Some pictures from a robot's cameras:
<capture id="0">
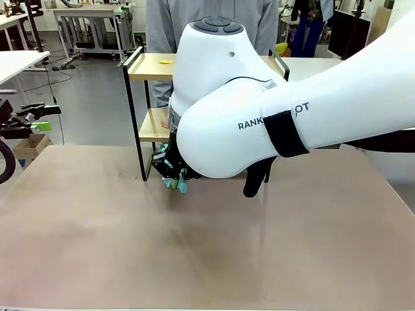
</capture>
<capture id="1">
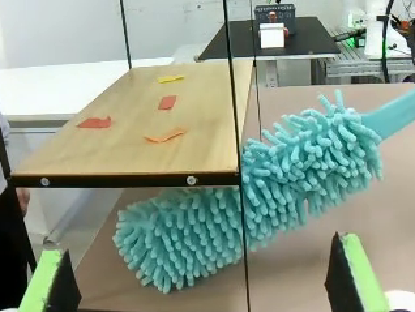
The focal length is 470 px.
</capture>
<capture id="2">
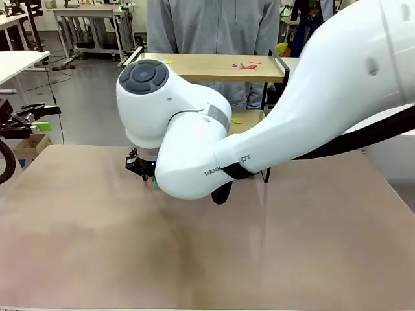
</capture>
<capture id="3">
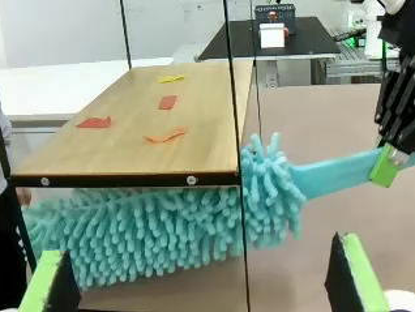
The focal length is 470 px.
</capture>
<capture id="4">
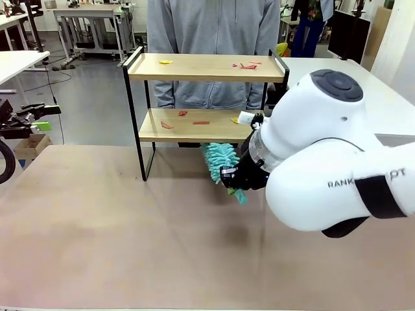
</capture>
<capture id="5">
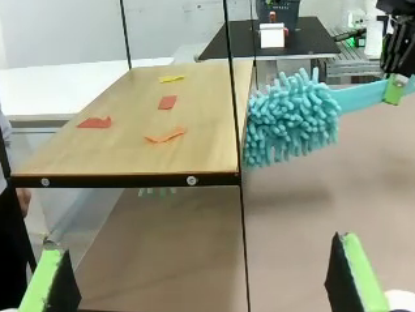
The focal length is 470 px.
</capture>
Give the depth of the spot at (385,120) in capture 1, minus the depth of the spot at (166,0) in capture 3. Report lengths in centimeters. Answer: -287.9
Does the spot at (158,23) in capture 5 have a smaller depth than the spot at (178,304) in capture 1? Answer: no
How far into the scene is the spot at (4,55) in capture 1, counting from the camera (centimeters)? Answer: 187.8
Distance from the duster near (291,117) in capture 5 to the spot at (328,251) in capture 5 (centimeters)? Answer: 16.4
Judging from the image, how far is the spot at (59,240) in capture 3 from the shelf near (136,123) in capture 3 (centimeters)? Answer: 14.4
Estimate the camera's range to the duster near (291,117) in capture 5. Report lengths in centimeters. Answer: 56.6
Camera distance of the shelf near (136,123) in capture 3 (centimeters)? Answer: 48.8
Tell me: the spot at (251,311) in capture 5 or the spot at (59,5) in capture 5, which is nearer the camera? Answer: spot at (251,311) in capture 5
